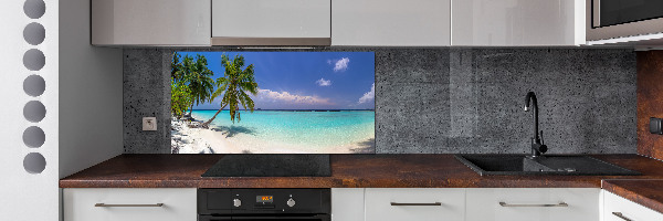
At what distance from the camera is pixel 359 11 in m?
2.29

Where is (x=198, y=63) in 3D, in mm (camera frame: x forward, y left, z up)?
(2707, 702, 248)

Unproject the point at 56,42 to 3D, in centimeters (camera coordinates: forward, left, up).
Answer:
(201, 107, 27)

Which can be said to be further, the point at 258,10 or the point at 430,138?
the point at 430,138

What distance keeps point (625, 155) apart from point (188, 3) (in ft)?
7.58

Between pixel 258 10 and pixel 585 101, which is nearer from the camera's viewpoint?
pixel 258 10

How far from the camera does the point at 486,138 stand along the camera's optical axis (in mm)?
2715

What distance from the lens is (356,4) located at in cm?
229

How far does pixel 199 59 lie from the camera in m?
2.71

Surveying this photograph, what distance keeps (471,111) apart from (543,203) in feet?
2.61

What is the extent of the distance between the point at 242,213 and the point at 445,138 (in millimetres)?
1217

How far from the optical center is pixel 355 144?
2.73 metres

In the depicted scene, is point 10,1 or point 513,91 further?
point 513,91

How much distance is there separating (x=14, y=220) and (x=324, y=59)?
156cm

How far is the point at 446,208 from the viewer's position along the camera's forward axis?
2.02 m

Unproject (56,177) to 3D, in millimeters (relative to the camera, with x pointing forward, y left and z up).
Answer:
(2018, 1079, -263)

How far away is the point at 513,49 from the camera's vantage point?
269cm

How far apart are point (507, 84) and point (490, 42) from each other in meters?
0.48

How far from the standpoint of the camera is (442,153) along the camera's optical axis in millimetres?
2729

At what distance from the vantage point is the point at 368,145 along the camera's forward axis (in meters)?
2.73

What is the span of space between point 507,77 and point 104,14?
6.54 feet
